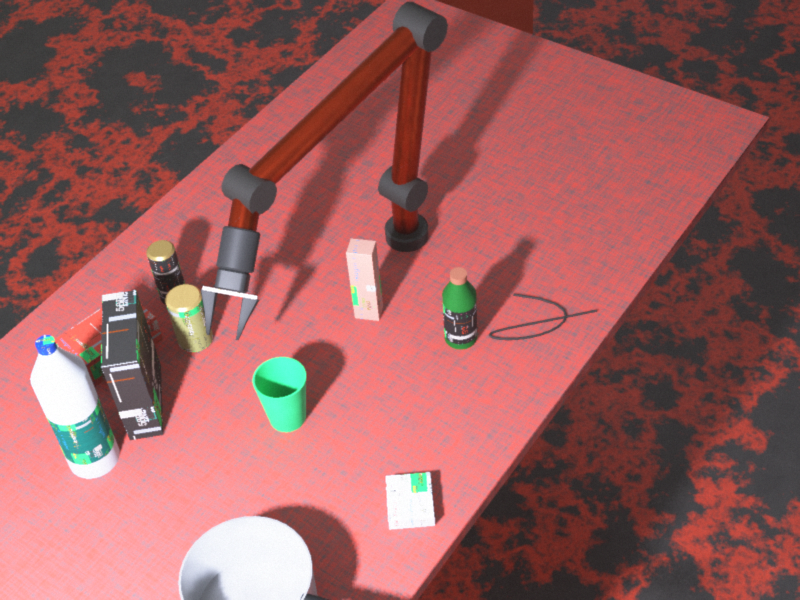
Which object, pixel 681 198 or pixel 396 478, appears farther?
pixel 681 198

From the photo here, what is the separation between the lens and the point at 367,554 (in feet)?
6.491

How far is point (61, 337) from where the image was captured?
2243 mm

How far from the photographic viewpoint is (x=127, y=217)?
12.388ft

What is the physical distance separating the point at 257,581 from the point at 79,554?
0.304 meters

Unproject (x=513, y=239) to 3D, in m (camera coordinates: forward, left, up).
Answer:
(2.428, -0.223, 0.119)

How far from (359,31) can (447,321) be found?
0.995 metres

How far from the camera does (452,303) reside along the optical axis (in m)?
2.162

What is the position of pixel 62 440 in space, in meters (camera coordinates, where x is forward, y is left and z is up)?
(2.037, 0.557, -0.232)

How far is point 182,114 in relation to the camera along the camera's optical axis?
13.423 ft

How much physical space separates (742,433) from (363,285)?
1.320m

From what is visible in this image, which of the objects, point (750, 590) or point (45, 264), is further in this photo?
point (45, 264)

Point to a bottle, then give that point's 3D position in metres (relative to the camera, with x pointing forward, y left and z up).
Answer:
[459, 311], at (2.171, -0.105, -0.020)

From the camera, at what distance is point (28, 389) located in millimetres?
2251

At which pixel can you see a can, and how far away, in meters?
[164, 267], 2.282 meters

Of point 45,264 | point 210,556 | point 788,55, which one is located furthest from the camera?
point 788,55

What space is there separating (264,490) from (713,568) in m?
1.274

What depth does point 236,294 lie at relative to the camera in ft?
6.983

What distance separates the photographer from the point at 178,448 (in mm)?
2141
